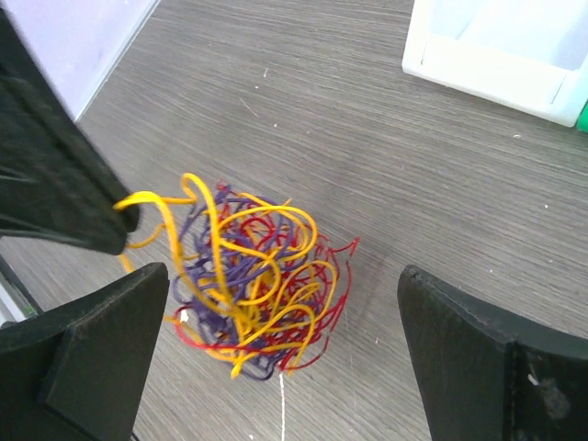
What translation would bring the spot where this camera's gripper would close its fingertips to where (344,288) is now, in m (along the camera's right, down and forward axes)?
(0.042, 0.030, 0.139)

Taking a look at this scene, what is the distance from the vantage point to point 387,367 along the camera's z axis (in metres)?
0.26

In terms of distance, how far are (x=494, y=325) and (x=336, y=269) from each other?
200mm

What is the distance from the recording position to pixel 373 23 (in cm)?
36.2

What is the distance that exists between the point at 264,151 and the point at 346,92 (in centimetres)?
8.9

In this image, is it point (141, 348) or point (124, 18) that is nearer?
point (141, 348)

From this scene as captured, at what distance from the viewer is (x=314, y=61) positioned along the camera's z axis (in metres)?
0.38

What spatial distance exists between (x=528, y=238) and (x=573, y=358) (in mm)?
214

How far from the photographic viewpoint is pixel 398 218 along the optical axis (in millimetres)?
289

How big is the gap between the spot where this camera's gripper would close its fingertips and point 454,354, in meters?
0.07

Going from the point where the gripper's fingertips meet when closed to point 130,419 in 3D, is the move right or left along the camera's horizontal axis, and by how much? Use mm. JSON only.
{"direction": "left", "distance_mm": 42}

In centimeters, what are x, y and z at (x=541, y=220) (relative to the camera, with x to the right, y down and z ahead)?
(15.5, 0.0, 24.9)

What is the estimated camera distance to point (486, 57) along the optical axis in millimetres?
253

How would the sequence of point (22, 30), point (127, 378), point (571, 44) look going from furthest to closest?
point (22, 30)
point (571, 44)
point (127, 378)

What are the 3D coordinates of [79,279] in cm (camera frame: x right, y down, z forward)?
(-22.7, 6.3, 41.3)

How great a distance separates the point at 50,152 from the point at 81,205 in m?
0.02

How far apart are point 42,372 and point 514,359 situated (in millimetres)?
89

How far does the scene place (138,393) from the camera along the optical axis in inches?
4.76

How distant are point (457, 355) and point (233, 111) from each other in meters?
0.35

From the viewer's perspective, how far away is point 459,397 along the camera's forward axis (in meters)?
0.10

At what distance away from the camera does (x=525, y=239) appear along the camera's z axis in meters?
0.25

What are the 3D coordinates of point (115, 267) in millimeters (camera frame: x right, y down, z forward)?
(-181, 48, 397)

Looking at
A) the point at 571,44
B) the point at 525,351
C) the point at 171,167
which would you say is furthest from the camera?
the point at 171,167

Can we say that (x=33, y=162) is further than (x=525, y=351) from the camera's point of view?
Yes

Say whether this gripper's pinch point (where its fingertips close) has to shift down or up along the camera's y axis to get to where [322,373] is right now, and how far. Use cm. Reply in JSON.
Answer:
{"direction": "down", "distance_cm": 8.6}

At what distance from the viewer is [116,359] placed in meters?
0.10

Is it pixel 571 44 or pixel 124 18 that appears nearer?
pixel 571 44
